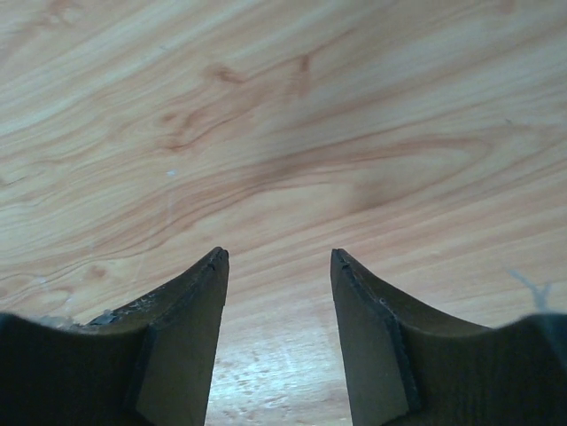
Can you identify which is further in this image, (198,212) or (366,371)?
(198,212)

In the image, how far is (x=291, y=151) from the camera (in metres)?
0.167

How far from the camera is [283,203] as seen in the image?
0.175 meters

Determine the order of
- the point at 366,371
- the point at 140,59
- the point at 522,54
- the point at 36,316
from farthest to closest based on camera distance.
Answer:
1. the point at 36,316
2. the point at 140,59
3. the point at 522,54
4. the point at 366,371

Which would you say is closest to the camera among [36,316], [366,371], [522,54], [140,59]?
[366,371]

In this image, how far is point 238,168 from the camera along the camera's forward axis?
175 millimetres

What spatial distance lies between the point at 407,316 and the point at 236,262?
12.4 centimetres

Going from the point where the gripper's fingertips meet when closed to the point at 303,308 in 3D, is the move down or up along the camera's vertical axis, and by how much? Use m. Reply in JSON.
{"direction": "down", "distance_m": 0.033}

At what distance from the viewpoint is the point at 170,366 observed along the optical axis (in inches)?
2.96

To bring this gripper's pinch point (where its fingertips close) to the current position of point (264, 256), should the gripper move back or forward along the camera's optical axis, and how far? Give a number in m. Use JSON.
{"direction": "forward", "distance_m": 0.035}

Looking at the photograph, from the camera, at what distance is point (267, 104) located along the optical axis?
0.164m

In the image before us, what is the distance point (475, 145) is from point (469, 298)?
73 mm

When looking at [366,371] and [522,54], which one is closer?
[366,371]

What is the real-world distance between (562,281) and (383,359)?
131 millimetres

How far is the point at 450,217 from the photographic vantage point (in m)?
0.158

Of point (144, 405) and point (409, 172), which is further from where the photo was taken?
point (409, 172)

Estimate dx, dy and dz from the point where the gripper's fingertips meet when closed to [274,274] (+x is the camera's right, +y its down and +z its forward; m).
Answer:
(0.003, 0.015, 0.036)

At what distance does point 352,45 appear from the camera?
150 mm

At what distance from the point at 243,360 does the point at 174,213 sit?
3.75 inches

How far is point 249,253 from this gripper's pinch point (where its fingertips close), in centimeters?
3.8

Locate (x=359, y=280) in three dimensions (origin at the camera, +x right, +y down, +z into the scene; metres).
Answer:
(0.024, 0.021, 0.105)

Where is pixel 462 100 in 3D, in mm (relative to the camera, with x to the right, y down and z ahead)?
(77, -47, 145)

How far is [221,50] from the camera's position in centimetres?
16.3

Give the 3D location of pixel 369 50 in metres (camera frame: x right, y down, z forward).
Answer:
(0.039, -0.070, 0.149)

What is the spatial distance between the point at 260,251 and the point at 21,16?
0.179 m

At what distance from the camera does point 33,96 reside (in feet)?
0.632

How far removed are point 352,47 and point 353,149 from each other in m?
0.044
